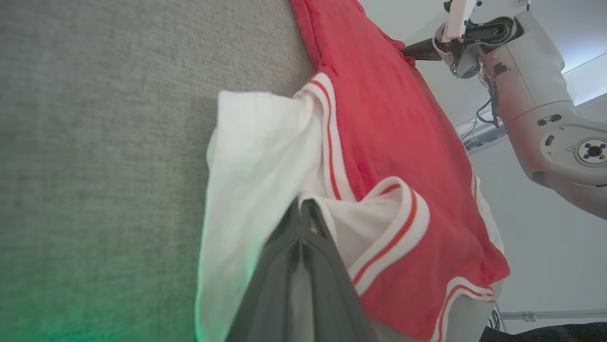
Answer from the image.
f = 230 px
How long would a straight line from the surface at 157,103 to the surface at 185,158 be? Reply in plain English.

The surface at 157,103 and the surface at 185,158 sit about 2.1 cm from each other.

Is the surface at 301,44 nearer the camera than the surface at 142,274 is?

No.

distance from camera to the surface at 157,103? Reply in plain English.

The surface at 157,103 appears at a camera distance of 7.7 cm.

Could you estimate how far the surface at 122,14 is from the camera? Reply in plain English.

From the viewpoint of this photo, the surface at 122,14 is 7.8 cm away.

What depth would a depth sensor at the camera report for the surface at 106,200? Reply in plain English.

From the viewpoint of this photo, the surface at 106,200 is 6.1 cm away.

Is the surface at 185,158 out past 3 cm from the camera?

Yes.

